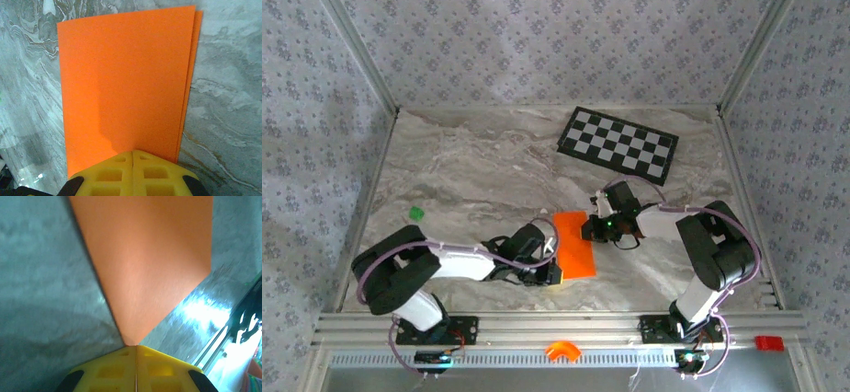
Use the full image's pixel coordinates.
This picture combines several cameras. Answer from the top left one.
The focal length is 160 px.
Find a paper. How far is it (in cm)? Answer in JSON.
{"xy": [123, 81], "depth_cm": 8.7}
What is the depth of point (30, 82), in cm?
17.9
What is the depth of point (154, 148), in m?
0.084
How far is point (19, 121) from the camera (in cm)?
22.6
